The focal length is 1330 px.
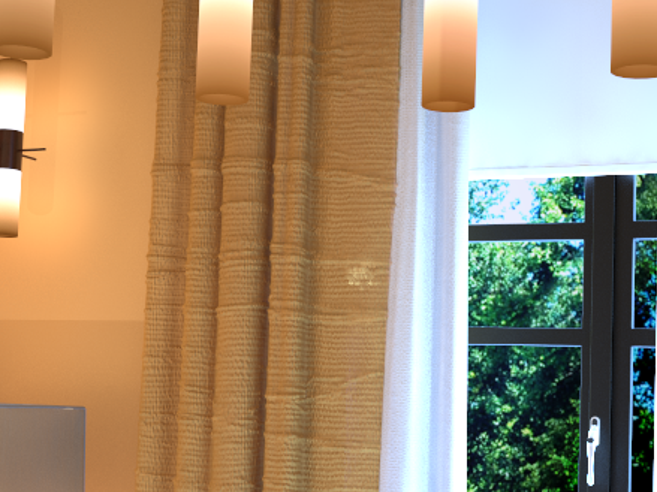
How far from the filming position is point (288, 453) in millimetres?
3514

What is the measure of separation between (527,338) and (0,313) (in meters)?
1.67

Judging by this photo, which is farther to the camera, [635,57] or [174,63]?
[174,63]

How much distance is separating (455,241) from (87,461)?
1355mm

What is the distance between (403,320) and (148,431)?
2.65ft

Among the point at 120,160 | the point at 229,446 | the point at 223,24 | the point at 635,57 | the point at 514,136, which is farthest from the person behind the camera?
the point at 120,160

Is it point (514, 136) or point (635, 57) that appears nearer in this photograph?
point (635, 57)

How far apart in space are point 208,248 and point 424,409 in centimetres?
75

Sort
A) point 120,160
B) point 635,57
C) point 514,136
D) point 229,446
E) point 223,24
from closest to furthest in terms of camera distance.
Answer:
point 635,57 < point 223,24 < point 229,446 < point 514,136 < point 120,160

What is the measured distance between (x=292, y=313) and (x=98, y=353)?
2.62ft

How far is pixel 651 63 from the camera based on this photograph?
72.7 inches

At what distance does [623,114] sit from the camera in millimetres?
3695

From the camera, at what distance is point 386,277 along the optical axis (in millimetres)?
3529

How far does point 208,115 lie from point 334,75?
0.38m

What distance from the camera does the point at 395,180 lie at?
355 centimetres

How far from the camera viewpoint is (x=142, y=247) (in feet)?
13.2

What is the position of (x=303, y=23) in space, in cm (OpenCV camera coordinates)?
(-7, -61, 367)

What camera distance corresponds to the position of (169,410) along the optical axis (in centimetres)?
374

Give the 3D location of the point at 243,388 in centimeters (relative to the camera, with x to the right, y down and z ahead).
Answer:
(-23, 39, 359)

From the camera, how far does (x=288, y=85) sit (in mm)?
3669

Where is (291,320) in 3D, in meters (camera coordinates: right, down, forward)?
(-0.10, 0.20, 3.56)

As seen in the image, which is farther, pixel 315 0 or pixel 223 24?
pixel 315 0

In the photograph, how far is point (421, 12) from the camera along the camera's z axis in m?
3.59
